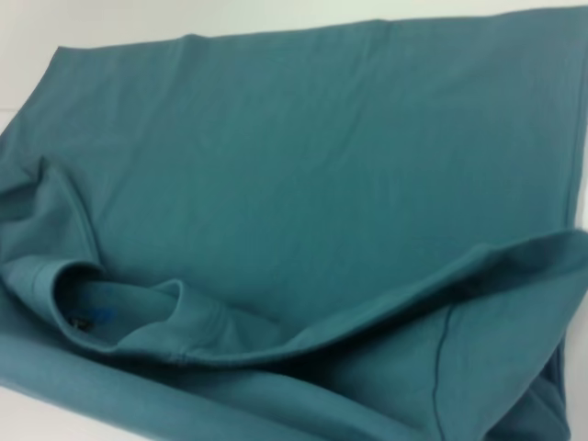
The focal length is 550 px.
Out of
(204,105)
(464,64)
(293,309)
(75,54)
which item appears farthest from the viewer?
(75,54)

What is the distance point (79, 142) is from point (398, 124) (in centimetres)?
30.0

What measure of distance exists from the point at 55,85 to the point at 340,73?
323mm

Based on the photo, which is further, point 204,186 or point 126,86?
point 126,86

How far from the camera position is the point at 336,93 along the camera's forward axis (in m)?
0.448

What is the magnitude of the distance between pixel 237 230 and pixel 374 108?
139 mm

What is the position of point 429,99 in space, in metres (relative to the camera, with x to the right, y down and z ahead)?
(0.096, -0.090, 0.411)

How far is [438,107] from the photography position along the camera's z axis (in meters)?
0.405

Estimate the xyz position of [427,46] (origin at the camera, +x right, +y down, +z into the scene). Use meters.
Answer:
(0.102, -0.139, 0.444)

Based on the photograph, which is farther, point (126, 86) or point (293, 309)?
point (126, 86)

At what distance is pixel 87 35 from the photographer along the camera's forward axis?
640 millimetres

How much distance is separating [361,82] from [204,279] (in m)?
0.200

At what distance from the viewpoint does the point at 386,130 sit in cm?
40.8

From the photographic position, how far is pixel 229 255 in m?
0.390

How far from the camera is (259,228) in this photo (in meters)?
0.396

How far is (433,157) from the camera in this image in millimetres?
381

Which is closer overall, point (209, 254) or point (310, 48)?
point (209, 254)

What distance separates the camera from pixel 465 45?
1.416 feet

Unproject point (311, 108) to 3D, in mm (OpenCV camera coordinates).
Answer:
(10, -91, 447)

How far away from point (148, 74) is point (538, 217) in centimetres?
38.9

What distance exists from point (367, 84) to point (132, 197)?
0.689ft

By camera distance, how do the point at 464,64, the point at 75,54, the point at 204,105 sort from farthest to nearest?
1. the point at 75,54
2. the point at 204,105
3. the point at 464,64

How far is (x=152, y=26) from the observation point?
0.605m
